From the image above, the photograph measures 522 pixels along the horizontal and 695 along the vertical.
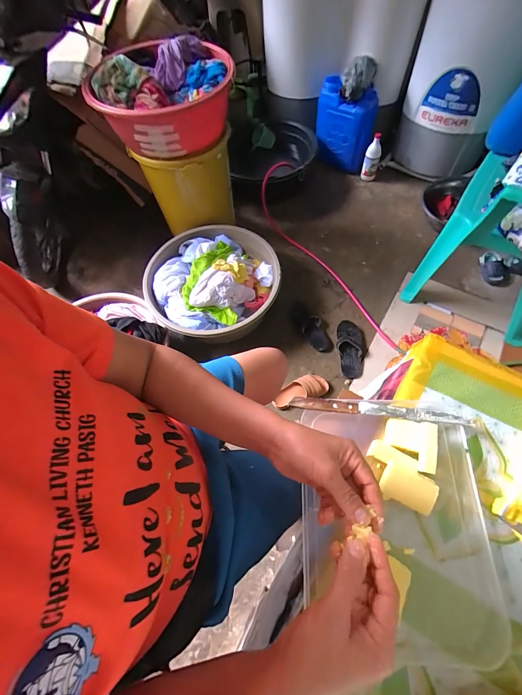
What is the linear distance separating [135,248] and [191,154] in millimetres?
728

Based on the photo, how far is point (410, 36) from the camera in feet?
4.819

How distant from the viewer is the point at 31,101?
1.159 meters

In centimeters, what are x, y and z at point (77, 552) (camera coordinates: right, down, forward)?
(-12.4, 13.9, 19.9)

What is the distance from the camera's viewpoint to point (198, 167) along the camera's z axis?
120.4 centimetres

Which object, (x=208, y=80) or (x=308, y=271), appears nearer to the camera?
(x=208, y=80)

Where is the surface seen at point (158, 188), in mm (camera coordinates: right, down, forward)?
(-470, -729, 1350)

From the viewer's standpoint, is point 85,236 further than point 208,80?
Yes

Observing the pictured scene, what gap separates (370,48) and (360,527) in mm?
2137

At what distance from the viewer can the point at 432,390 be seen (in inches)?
19.21

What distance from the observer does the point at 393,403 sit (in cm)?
46.1

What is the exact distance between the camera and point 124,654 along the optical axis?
8.25 inches

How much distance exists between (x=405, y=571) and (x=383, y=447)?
0.152 m

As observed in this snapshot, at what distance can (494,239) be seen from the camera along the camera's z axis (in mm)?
1041

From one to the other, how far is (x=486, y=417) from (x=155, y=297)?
1.252 meters

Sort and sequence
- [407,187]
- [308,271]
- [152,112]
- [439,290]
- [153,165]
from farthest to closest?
[407,187] > [308,271] > [439,290] > [153,165] > [152,112]

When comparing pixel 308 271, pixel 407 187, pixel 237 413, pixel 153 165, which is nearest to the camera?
pixel 237 413

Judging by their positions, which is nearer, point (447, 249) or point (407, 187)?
point (447, 249)

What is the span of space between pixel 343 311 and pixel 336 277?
8.19 inches

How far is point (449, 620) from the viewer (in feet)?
1.202

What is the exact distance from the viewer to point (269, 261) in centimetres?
141.1

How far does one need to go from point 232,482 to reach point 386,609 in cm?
27.1

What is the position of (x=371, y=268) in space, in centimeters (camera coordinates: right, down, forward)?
(61.1, -43.6, 162.2)
